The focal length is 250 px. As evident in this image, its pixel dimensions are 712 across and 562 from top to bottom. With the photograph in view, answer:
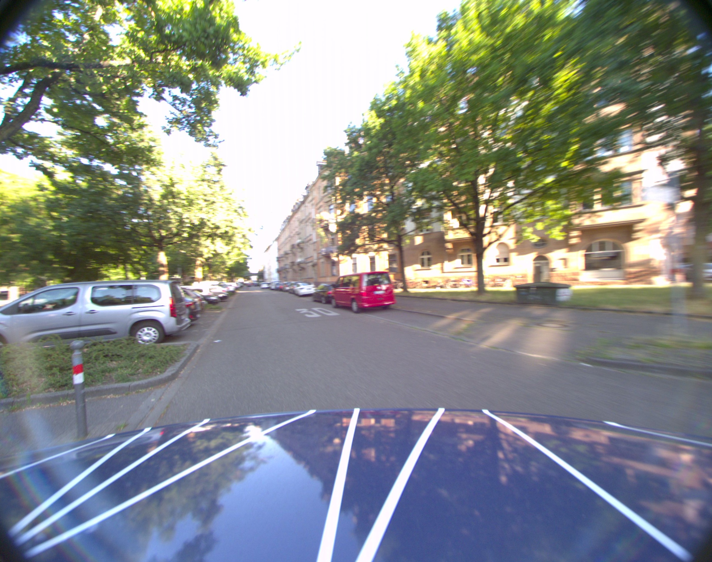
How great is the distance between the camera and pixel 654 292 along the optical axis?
11.4 meters

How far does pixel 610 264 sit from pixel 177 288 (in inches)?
1282

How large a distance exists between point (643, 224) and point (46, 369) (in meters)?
28.6

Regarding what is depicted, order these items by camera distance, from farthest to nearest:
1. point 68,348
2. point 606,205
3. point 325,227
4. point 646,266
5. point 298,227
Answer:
point 298,227 > point 325,227 > point 646,266 > point 606,205 > point 68,348

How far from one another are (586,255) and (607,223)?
706cm

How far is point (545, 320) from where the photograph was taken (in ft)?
25.2

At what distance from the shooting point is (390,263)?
2888cm

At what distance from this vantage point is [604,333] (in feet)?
19.7

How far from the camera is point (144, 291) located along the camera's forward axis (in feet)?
21.5

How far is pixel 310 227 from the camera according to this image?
42.9 m

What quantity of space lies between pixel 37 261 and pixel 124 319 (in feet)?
53.8

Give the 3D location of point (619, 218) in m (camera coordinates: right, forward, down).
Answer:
(18.61, 17.78, -4.64)

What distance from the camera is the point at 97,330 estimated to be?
6.10m

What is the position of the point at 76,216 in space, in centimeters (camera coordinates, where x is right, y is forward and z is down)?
(-1180, 1050, -284)

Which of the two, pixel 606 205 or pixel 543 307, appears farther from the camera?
pixel 606 205

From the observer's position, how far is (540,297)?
946 cm

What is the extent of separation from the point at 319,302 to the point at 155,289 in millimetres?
13404

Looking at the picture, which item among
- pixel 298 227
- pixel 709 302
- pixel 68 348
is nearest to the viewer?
pixel 68 348

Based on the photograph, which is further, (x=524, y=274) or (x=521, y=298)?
(x=524, y=274)

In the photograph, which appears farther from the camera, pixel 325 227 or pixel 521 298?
pixel 325 227

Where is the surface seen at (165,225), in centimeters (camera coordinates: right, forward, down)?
(-1066, 1386, -325)

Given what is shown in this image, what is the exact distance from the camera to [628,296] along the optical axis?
35.8ft

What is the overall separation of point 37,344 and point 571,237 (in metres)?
28.4
